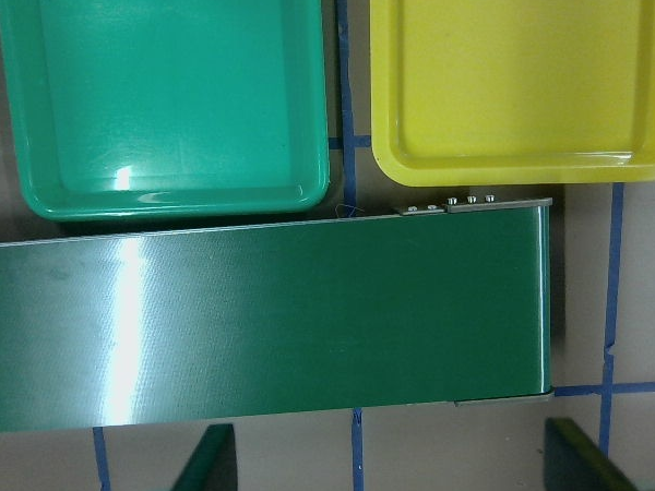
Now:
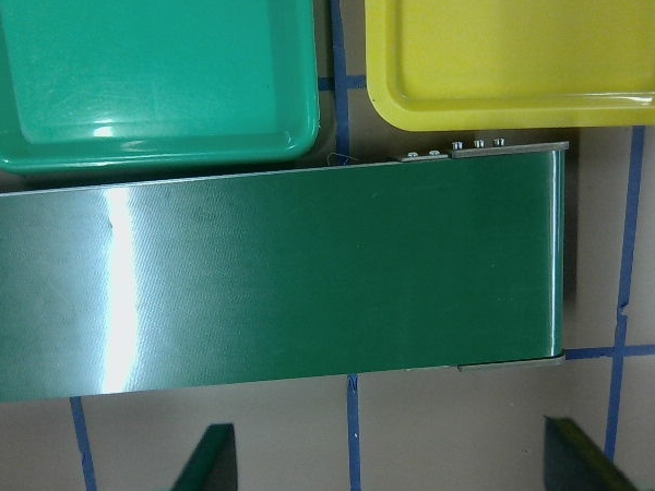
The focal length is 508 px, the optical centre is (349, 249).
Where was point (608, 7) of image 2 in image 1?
[588, 77]
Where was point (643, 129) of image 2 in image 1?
[622, 185]
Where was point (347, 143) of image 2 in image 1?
[354, 195]
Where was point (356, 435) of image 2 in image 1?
[360, 467]
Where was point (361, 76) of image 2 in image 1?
[367, 137]
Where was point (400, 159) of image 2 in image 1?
[401, 213]
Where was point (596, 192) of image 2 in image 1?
[581, 241]
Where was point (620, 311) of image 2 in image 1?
[607, 351]
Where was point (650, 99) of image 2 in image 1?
[627, 158]
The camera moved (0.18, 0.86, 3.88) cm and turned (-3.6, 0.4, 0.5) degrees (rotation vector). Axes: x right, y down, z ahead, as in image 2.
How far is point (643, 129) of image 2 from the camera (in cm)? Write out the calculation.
In image 1: (622, 185)
Lens distortion: small
Without the rotation = (622, 185) rotated by (3.6, -0.4, -0.5) degrees = (619, 150)
Disparity in x = 619 - 643 = -24 px
Pixels from centre = 619 - 349 = 270 px
Depth = (focal length * move right - pixels from centre * move ahead) / disparity = (508 * 0.18 - 270 * 3.88) / (-24) = (91.44 - 1047.6) / (-24) = -956.16 / (-24) = 39.8 cm
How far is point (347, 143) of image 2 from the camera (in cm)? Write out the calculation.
In image 1: (354, 195)
Lens distortion: small
Without the rotation = (354, 195) rotated by (3.6, -0.4, -0.5) degrees = (350, 162)
Disparity in y = 162 - 143 = 19 px
Pixels from centre = 162 - 249 = -87 px
Depth = (focal length * move down - pixels from centre * move ahead) / disparity = (508 * 0.86 - (-87) * 3.88) / 19 = (436.88 - (-337.56)) / 19 = 774.44 / 19 = 40.8 cm
